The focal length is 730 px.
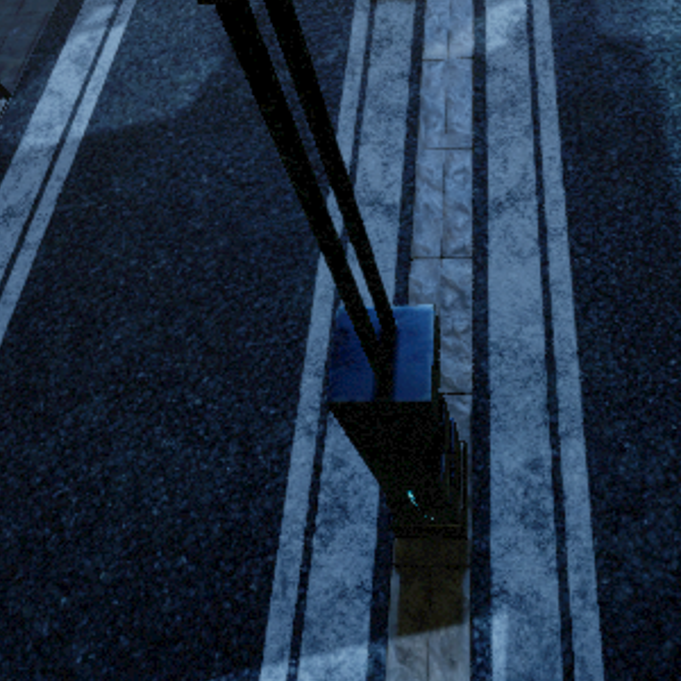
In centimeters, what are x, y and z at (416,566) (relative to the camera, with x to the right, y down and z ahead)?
(56, 154, 536)

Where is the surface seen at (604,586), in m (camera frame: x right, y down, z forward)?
(1.80, 1.62, 5.02)

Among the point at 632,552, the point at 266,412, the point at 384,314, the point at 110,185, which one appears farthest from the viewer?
the point at 110,185

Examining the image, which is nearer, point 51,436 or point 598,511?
point 598,511

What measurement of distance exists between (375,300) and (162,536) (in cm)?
351

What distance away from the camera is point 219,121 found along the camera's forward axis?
7.64 meters

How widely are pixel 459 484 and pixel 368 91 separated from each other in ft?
14.0

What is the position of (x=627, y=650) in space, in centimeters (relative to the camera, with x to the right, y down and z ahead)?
(186, 195, 484)

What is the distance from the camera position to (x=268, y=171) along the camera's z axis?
7.19m

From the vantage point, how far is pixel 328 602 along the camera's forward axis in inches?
212

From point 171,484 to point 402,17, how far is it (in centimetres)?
545

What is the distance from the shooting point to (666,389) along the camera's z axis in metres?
5.44

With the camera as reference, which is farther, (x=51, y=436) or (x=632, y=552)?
(x=51, y=436)

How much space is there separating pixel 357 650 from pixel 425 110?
189 inches

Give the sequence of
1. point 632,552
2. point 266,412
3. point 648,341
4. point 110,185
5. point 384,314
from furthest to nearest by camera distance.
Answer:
1. point 110,185
2. point 266,412
3. point 648,341
4. point 632,552
5. point 384,314

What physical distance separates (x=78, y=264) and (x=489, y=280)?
3.88 meters

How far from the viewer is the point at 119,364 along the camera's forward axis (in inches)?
259

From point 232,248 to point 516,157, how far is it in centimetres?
282

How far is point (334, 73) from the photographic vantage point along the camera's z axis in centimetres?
761

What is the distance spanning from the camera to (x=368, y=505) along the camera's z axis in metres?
5.63

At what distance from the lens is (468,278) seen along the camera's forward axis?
618cm

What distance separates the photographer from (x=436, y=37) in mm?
7518

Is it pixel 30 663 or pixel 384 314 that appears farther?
pixel 30 663
